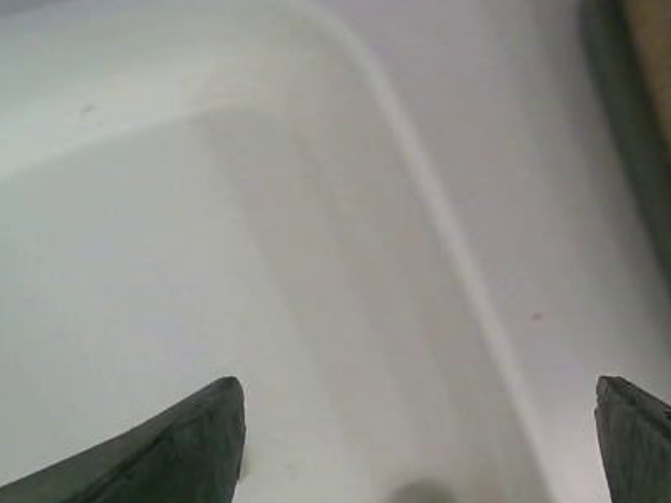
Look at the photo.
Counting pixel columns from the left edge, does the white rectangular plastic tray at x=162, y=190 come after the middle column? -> no
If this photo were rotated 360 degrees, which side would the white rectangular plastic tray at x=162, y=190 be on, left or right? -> left
